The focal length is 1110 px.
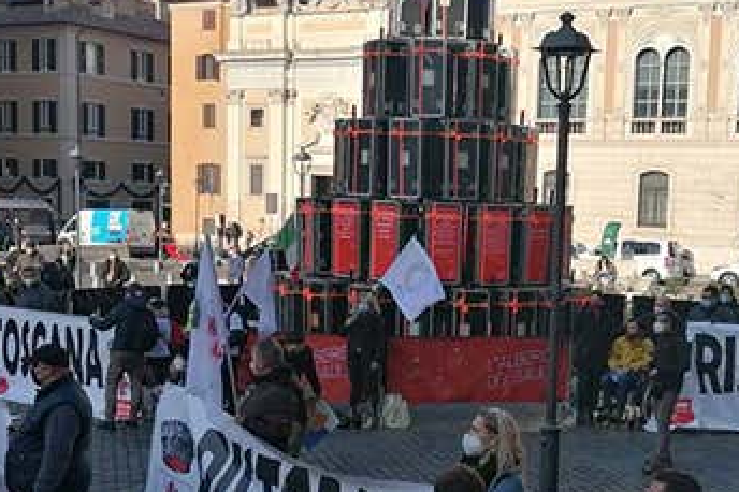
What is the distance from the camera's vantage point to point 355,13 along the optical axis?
181 ft

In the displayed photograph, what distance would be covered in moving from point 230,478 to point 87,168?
2544 inches

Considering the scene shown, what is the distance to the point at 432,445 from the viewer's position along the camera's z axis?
1338 centimetres

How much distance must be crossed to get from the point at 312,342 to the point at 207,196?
49332 millimetres

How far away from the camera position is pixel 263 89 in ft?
192

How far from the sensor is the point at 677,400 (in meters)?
13.8

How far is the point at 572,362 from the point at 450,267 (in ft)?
13.7

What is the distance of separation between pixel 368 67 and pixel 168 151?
5655 cm

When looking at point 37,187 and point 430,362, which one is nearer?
point 430,362

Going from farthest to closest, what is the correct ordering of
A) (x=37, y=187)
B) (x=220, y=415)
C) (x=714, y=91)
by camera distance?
(x=37, y=187)
(x=714, y=91)
(x=220, y=415)

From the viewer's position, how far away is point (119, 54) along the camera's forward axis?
71.8 metres

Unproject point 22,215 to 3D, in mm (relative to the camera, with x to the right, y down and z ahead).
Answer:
(-17506, -1503, 57536)

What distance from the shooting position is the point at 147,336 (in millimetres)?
13354

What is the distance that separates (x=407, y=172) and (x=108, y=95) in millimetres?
54337

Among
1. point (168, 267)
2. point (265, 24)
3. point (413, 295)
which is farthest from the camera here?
point (265, 24)

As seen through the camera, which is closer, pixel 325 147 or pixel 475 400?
pixel 475 400

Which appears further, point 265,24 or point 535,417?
point 265,24

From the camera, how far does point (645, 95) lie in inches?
1994

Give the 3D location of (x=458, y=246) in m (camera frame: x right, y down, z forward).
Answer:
(1.52, 0.00, 18.77)

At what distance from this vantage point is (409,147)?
20.1 metres

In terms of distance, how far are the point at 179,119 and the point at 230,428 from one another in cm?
6053

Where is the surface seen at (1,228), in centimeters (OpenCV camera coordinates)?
(-1627, -74, 5041)

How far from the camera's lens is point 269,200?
58.6m
